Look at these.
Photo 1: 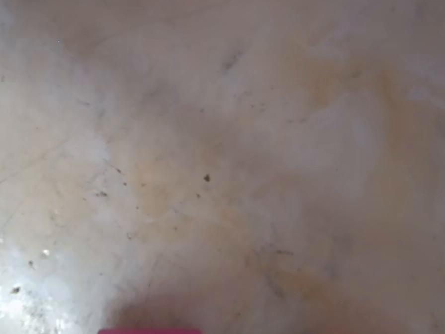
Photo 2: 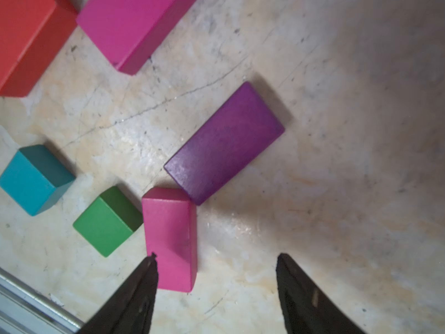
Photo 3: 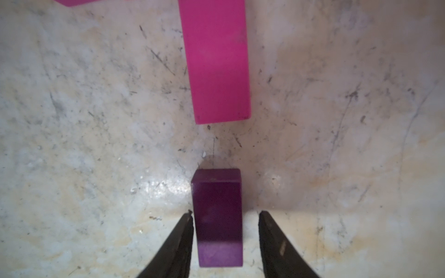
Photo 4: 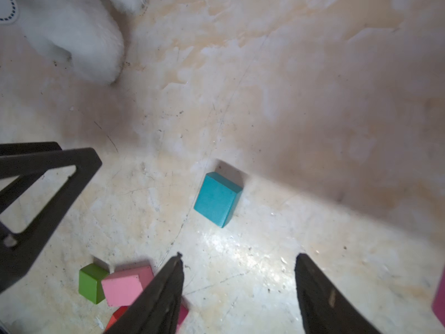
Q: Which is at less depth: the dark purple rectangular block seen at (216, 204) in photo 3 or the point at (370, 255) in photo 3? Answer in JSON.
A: {"estimate": "dark purple rectangular block seen at (216, 204) in photo 3"}
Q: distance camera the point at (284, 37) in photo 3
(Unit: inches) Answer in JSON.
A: {"estimate_in": 3}
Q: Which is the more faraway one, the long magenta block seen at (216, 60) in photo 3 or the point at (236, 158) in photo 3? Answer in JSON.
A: {"estimate": "point at (236, 158) in photo 3"}
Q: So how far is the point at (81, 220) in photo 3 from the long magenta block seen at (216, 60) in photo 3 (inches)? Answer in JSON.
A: {"estimate_in": 6}
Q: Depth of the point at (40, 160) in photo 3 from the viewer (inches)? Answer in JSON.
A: {"estimate_in": 4}
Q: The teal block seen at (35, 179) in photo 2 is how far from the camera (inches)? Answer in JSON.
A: {"estimate_in": 4}
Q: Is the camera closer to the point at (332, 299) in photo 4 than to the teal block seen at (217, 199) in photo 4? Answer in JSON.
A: {"estimate": true}
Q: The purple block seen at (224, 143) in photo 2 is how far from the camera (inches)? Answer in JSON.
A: {"estimate_in": 4}
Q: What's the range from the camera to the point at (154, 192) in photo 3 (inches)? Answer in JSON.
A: {"estimate_in": 4}
